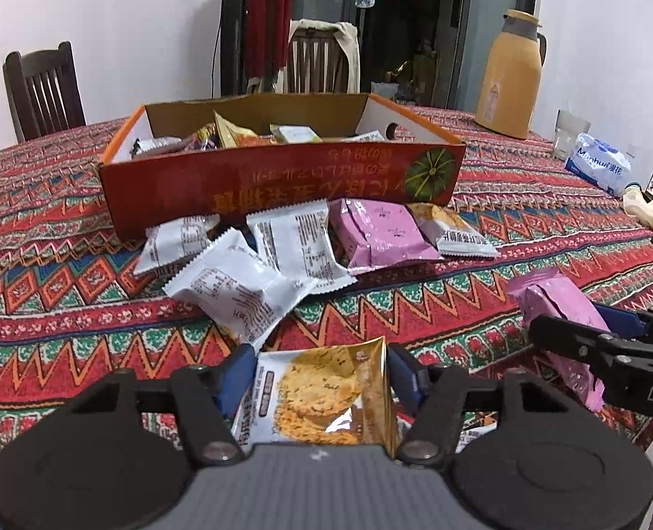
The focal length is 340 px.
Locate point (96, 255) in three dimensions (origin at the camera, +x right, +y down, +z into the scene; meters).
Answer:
(-0.185, -0.008, 0.234)

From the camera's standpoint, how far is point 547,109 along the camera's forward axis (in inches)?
86.13

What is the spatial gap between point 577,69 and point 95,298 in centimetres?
341.5

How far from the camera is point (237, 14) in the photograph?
51.88 inches

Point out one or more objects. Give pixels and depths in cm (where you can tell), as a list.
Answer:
- tissue pack (600,165): 50.5 cm
- open orange cardboard box (279,180): 26.7 cm
- glass (567,134)
- yellow thermos (510,83): 61.6 cm
- pink packet (379,235): 25.1 cm
- patterned red tablecloth (49,235): 25.1 cm

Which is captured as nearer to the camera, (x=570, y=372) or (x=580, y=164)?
(x=570, y=372)

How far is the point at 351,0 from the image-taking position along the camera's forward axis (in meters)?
1.648

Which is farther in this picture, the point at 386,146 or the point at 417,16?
the point at 417,16

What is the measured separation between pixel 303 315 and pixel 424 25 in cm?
423.6

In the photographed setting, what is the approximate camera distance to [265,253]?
0.235 meters

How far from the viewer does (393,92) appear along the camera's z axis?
3.559 metres

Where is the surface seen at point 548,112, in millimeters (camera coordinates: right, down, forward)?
(1838, -1262, 2203)

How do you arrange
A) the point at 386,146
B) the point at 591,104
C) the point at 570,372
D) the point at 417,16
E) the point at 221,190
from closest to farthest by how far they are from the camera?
the point at 570,372
the point at 221,190
the point at 386,146
the point at 591,104
the point at 417,16

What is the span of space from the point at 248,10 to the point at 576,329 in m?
1.665

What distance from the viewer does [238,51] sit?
1.442m

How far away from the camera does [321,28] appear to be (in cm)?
141.1

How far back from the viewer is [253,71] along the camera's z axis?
140.5 cm

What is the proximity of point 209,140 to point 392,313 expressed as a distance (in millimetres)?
220
